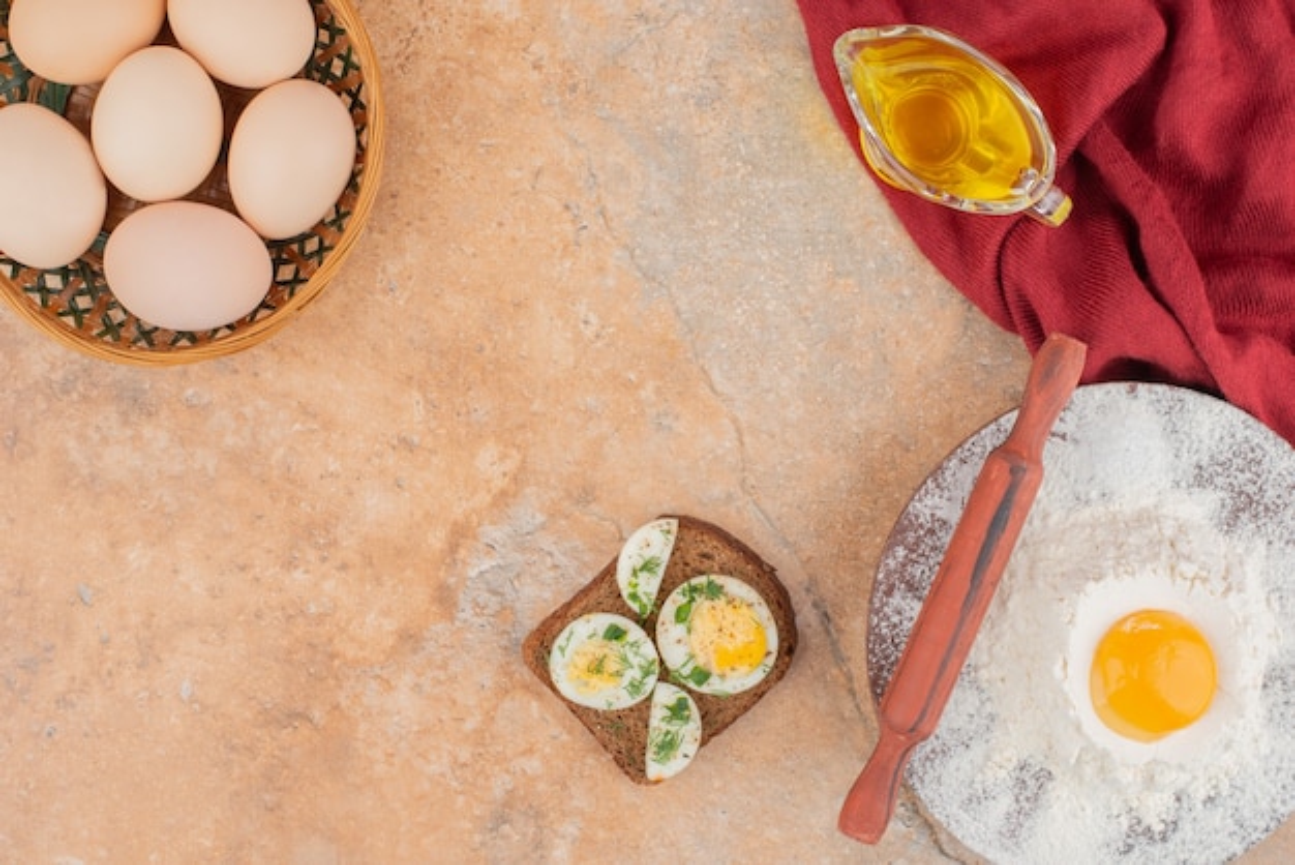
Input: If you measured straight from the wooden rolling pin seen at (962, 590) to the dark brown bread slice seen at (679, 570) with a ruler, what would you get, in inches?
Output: about 5.2 inches
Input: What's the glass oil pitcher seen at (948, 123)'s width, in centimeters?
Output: about 5.6 centimeters
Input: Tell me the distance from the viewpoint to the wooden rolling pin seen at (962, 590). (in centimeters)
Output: about 65.4 centimeters
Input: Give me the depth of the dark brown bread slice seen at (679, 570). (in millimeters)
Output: about 750 millimeters
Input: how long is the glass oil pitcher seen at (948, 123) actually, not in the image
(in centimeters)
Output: about 10.2 centimeters
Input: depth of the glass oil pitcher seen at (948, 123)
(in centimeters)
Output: about 71.1 centimeters
